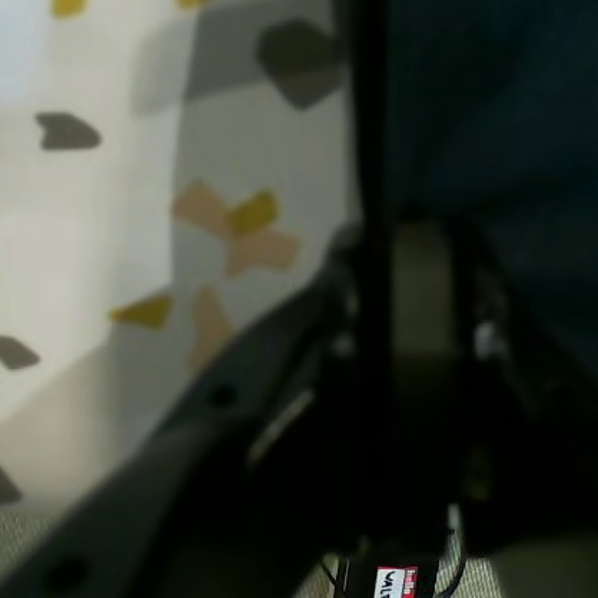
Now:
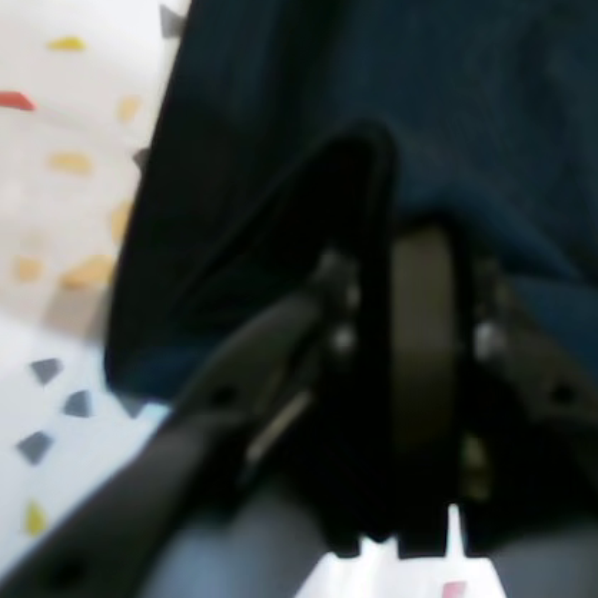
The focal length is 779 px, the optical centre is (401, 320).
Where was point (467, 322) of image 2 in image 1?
on the gripper
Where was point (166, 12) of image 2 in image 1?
out of view
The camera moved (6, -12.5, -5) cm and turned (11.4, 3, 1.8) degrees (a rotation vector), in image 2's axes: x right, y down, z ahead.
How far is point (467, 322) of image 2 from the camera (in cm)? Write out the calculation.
Same point in image 1: it moves with the camera, so can't triangulate
Depth ~ 10.1 cm
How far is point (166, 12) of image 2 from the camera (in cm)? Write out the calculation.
Same point in image 1: out of view, so can't triangulate
Depth ~ 19.4 cm
